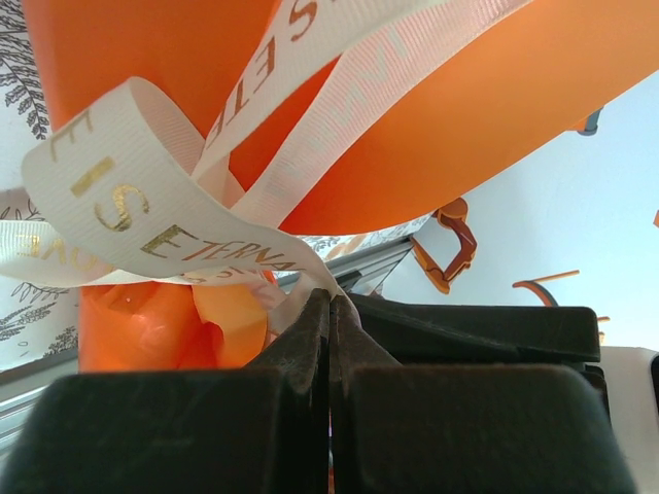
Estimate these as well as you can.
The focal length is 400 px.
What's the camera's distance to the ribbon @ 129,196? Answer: 8.6cm
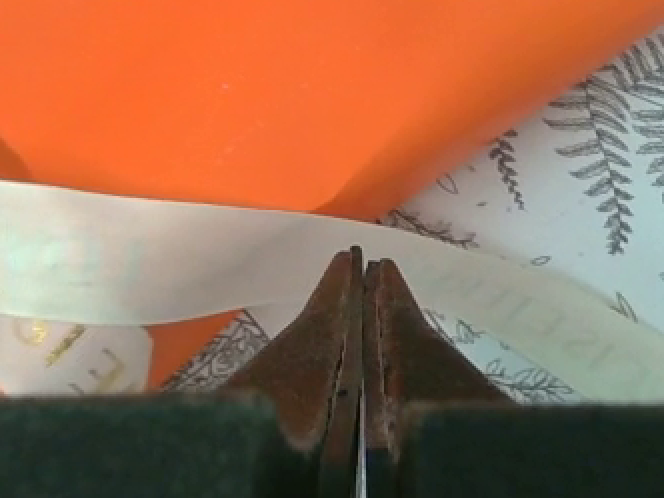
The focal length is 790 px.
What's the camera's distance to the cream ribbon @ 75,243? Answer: 15.5cm
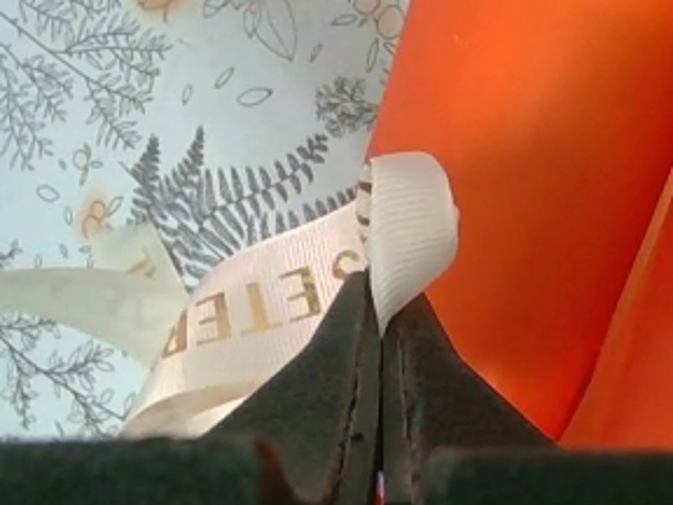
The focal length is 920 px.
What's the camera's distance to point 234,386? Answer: 16.1cm
